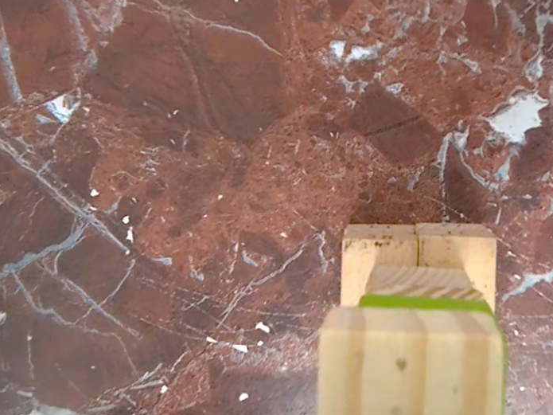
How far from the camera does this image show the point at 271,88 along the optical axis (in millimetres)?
206

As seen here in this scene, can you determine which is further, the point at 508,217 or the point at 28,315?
the point at 28,315

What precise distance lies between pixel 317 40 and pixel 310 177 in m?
0.05

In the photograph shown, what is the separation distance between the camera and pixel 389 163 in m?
0.20

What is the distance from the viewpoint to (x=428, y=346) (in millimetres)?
82

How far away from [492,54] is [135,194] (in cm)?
14.4

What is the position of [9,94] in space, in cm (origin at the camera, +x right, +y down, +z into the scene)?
(-9.9, -4.2, 23.5)

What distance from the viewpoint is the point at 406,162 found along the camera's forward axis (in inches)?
7.67

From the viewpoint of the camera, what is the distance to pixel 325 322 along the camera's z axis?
3.49 inches

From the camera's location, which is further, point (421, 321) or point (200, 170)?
point (200, 170)

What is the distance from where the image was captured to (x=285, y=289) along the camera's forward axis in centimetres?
21.1

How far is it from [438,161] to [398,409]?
4.86 inches

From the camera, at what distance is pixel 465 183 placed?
0.19 meters

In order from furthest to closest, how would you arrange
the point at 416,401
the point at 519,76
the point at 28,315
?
1. the point at 28,315
2. the point at 519,76
3. the point at 416,401

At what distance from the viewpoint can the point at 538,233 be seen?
18.3cm

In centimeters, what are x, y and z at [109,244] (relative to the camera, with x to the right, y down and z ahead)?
(-6.0, 1.2, 22.9)

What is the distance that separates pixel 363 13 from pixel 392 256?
8.7 cm
